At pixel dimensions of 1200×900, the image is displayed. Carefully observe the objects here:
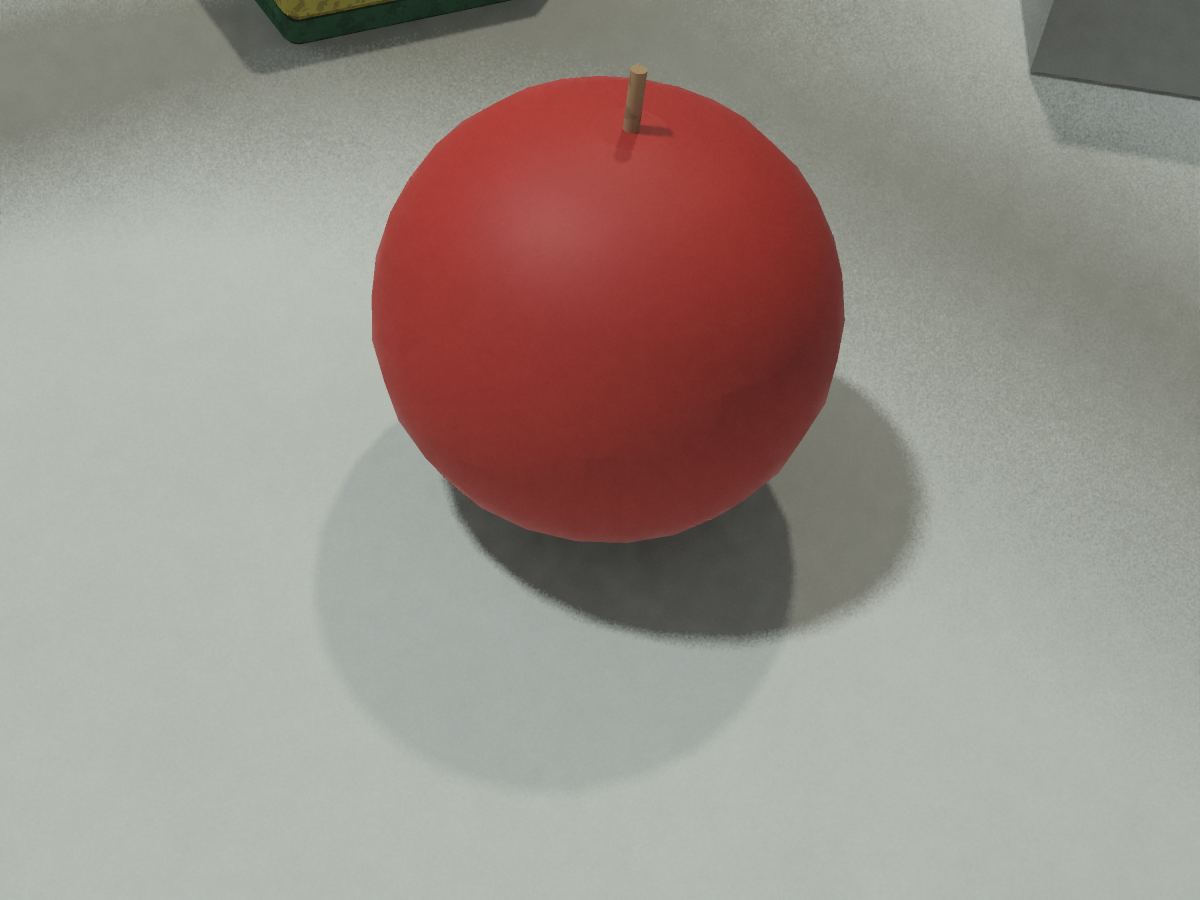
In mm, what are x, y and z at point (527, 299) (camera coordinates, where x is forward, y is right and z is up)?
(222, -10, 21)

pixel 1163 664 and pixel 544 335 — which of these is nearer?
pixel 544 335

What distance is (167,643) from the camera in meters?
0.246

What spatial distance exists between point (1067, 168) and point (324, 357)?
18.3cm

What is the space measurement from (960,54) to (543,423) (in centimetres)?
22.1

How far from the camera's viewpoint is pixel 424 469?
0.912ft

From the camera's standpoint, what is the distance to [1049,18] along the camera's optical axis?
0.382 meters

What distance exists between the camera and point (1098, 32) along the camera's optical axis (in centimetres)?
38.3

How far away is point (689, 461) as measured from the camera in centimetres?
23.1

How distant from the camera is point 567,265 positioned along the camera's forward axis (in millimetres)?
220

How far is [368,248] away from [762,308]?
0.390 feet

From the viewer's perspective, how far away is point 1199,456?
0.984 ft

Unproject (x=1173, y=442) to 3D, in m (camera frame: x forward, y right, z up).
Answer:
(0.302, 0.111, 0.001)

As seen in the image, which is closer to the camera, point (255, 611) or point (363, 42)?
point (255, 611)

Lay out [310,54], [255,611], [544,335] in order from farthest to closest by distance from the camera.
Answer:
[310,54]
[255,611]
[544,335]

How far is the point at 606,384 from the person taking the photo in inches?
8.74

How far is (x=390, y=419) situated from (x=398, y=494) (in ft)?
0.062

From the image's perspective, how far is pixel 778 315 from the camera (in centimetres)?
22.9

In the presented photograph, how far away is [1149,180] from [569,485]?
20.0cm

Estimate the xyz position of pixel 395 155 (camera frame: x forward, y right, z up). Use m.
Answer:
(0.343, -0.045, 0.065)

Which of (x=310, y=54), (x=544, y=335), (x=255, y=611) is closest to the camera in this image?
(x=544, y=335)

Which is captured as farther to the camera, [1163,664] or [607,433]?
[1163,664]
